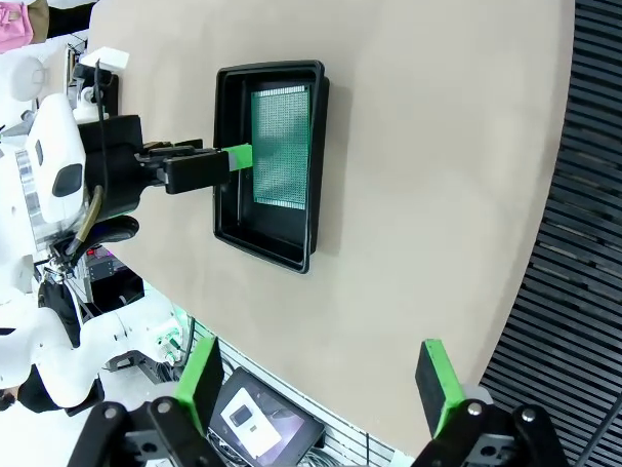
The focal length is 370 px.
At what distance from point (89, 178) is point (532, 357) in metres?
0.363

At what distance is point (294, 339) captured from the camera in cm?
41.0

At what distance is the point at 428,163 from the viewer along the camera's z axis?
0.267 metres

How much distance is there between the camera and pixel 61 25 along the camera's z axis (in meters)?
1.883

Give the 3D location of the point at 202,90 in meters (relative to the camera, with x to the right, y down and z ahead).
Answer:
(-0.137, -0.180, 0.426)

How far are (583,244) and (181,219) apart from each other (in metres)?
0.488

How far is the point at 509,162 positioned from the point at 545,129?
3.6 cm

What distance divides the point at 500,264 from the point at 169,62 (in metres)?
0.487

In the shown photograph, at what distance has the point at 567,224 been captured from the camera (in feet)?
0.625

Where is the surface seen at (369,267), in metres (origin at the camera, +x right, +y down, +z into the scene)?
(0.052, 0.030, 0.324)

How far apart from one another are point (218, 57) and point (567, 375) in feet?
1.529

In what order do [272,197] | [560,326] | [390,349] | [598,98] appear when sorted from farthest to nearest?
[272,197] > [390,349] > [560,326] > [598,98]

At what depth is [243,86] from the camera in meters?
0.370

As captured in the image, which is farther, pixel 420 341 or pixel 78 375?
pixel 78 375

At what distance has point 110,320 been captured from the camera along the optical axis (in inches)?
31.11

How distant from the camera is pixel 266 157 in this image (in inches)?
14.77

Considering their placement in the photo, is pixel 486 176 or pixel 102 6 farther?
pixel 102 6

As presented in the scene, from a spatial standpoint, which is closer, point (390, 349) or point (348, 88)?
point (348, 88)

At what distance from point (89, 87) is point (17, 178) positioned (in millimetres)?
101

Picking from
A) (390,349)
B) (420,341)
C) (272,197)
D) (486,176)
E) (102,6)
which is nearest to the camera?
(486,176)

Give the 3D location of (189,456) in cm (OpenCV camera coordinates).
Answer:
(-2.9, 5.3, 7.3)

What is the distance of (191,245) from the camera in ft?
1.690

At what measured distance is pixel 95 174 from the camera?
255 mm
